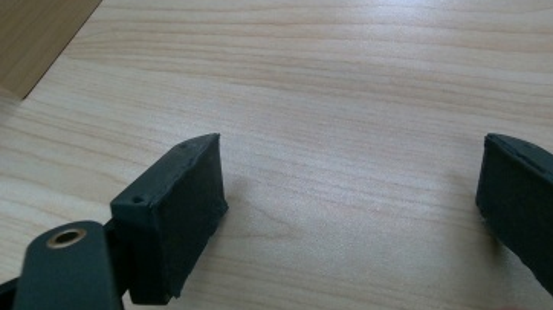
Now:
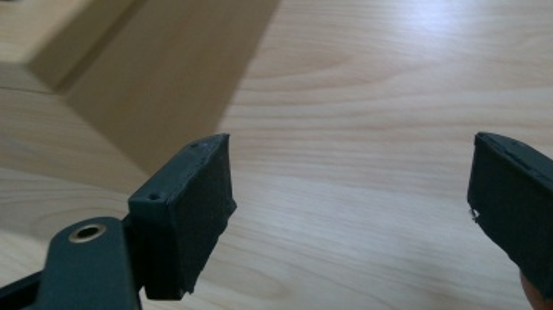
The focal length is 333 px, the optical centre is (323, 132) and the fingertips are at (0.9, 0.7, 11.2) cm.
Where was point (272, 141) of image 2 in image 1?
[155, 34]
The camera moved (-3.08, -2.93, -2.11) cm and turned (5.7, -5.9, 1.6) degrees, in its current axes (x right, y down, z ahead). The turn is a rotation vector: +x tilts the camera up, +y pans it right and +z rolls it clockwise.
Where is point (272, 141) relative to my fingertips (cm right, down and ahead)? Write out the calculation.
In image 1: (155, 34)
Lens distortion: small
Corrected for the turn = (155, 34) rotated by (-5.7, 5.9, -1.6) degrees = (197, 76)
Shift in x = 197 - 272 = -75 px
Pixels from centre = 197 - 323 = -126 px
Depth = (focal length * move right - pixels from centre * move ahead) / shift = (333 * (-3.08) - (-126) * (-2.11)) / (-75) = (-1025.64 - 265.86) / (-75) = -1291.5 / (-75) = 17.2 cm
Right of the camera = (x - centre x) * depth / focal length = (272 - 323) * 17.2 / 333 = -2.6 cm
Down from the camera = (y - centre y) * depth / focal length = (141 - 132) * 17.2 / 333 = 0.5 cm
From the fingertips = (right, down, depth) - fingertips = (-2.6, 0.5, 17.2) - (0.9, 0.7, 11.2) = (-3.5, -0.2, 6.0) cm
Between the fingers? no
